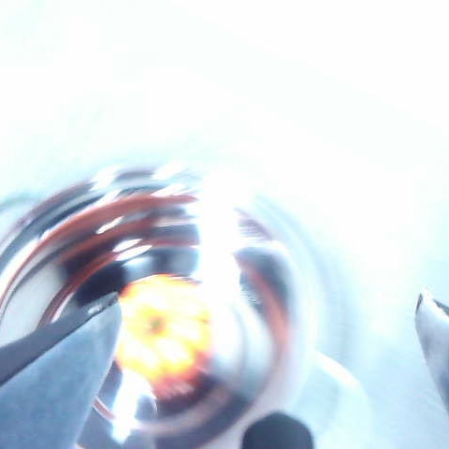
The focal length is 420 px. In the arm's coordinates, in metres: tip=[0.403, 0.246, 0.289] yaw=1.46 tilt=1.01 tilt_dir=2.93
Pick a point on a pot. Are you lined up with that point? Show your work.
Pot: at (20, 271)
Spot straight below the gripper: (214, 445)
Gap right in the image ~ -0.152 m
Gap up in the image ~ 0.091 m
Image right, in the arm's axes = (cos(yaw), sin(yaw)) = (cos(1.46), sin(1.46)) = (0.111, 0.994)
Image up, in the arm's axes = (-sin(yaw), cos(yaw)) = (-0.994, 0.111)
Move = gap right * image right + gap up * image up = -0.152 * (0.111, 0.994) + 0.091 * (-0.994, 0.111) = (-0.107, -0.141) m
New position = tip + move = (0.403, 0.246) + (-0.107, -0.141) = (0.296, 0.105) m
Length of the move = sqrt((-0.107)**2 + (-0.141)**2) = 0.177 m
Lined up (within 0.02 m)? 0.177 >= 0.02, so no
